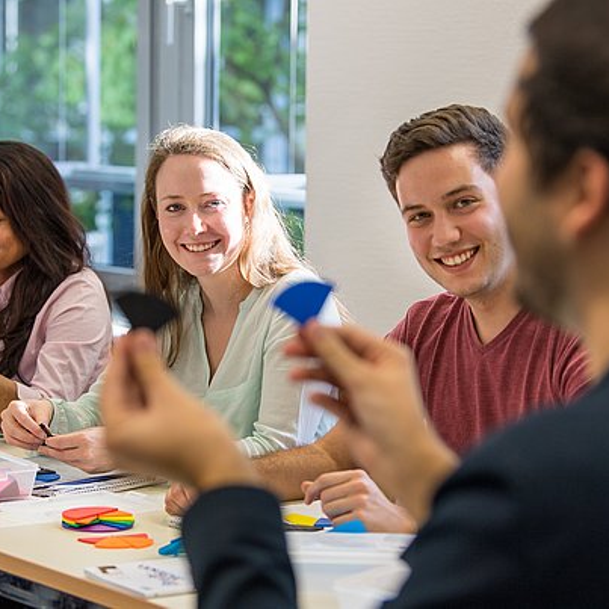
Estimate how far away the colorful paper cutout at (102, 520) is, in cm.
224.4
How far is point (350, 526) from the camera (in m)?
2.131
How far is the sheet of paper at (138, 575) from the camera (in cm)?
191.8
